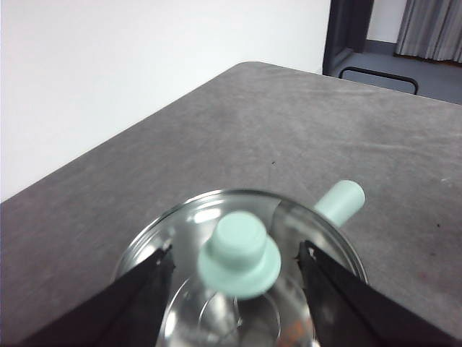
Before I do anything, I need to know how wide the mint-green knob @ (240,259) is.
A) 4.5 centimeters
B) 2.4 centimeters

A) 4.5 centimeters

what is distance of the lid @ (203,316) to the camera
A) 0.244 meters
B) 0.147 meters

A) 0.244 meters

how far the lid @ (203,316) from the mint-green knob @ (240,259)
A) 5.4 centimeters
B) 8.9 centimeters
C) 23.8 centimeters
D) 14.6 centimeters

B) 8.9 centimeters

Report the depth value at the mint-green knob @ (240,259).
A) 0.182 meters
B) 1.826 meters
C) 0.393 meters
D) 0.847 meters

A) 0.182 meters

